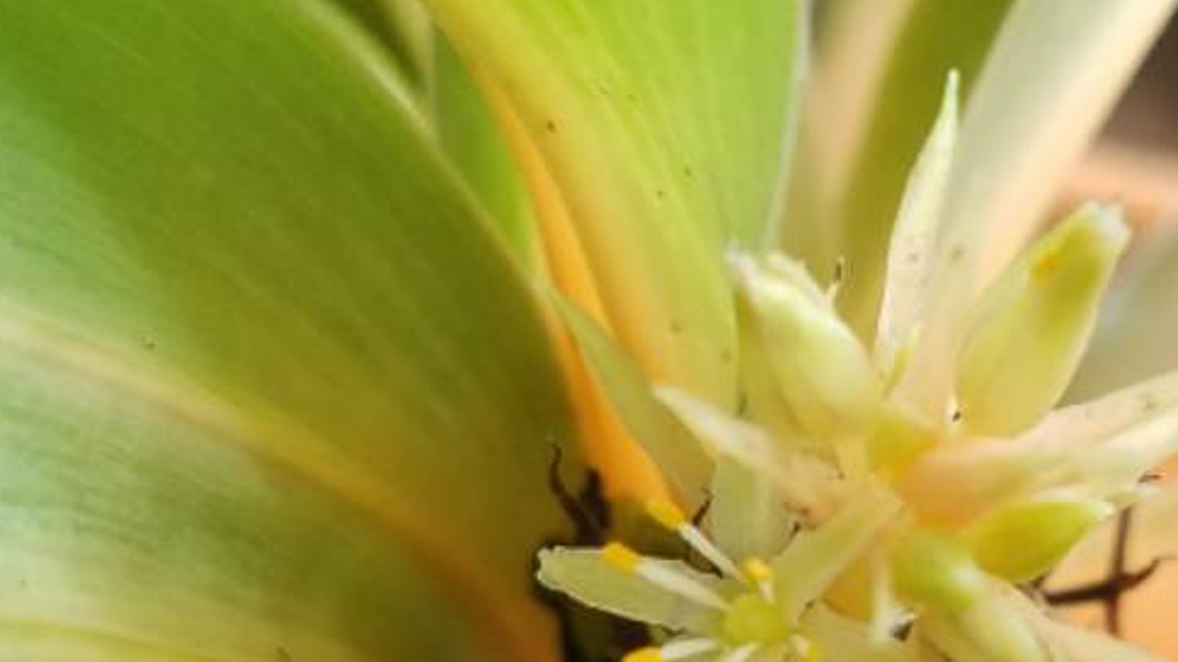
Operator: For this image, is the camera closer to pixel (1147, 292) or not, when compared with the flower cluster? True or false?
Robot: False.
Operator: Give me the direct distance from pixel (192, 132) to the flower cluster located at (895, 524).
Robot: About 3.8cm.
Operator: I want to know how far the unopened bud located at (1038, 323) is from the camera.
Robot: About 14.4cm.
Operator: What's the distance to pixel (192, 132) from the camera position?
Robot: About 15.0cm.
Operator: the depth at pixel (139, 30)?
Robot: About 14.8cm.
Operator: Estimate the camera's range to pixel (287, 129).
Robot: About 15.4cm.
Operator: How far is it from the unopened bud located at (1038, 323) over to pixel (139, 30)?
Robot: About 4.3cm.
